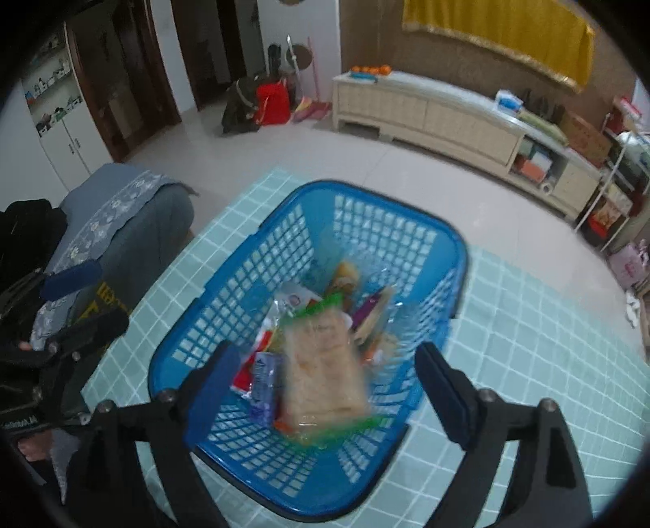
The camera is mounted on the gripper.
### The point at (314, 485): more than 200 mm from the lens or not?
No.

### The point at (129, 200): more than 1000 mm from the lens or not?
No.

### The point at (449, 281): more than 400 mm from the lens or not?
No.

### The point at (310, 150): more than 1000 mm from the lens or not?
Yes.

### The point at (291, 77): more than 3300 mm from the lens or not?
No.

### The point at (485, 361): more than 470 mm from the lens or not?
No.

